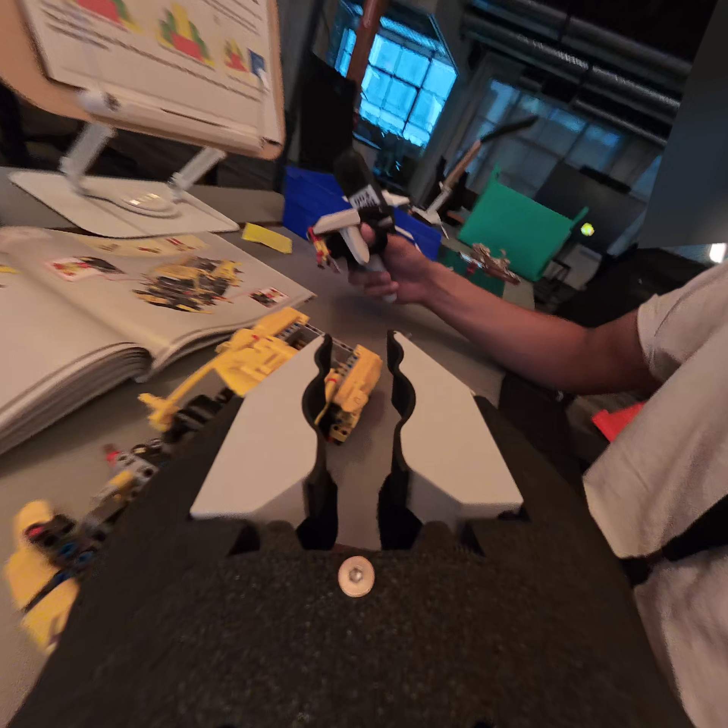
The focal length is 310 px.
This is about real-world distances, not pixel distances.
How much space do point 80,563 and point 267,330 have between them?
0.18 meters

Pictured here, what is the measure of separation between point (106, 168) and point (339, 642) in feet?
9.21

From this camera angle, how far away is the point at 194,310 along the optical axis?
0.29m

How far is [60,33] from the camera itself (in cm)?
24.8

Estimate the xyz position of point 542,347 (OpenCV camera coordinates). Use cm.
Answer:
(25.8, -2.3, 44.2)

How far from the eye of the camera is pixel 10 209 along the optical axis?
323 mm

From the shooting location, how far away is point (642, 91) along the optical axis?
4007 millimetres

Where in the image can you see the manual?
(98, 315)

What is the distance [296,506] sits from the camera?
0.07m

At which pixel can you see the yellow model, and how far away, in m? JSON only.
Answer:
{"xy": [260, 354], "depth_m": 0.207}

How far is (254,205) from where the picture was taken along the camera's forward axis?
643 millimetres

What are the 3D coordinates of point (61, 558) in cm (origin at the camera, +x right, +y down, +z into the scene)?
(-12.7, 8.1, 12.8)

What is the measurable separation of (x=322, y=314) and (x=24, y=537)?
328mm

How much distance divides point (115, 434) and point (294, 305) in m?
0.25

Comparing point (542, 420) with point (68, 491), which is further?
point (542, 420)

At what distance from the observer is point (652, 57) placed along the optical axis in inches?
137.07

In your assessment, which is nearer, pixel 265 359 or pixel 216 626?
pixel 216 626

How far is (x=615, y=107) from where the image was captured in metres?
4.58

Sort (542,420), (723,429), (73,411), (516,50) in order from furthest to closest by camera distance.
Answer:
1. (516,50)
2. (542,420)
3. (723,429)
4. (73,411)
